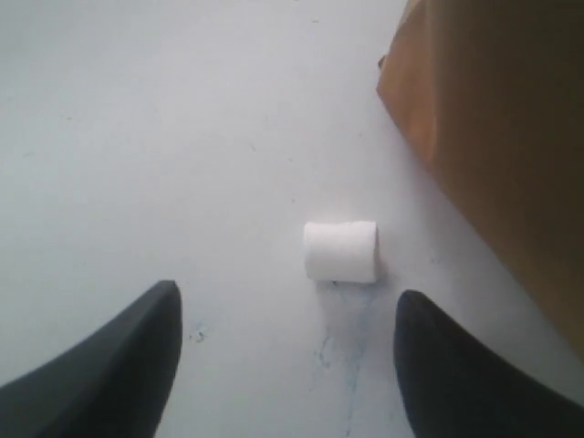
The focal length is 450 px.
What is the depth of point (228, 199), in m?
0.18
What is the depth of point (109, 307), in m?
0.18
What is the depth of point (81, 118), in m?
0.19
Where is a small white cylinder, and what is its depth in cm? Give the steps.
Pixel: (341, 251)
Opposite edges: (305, 252), (378, 252)
Size in the image = 378 − 305 = 73 px
Physical size ≈ 2.5 cm
Depth = focal length × physical size ÷ size in the image = 450 × 2.5 ÷ 73 = 15.4 cm
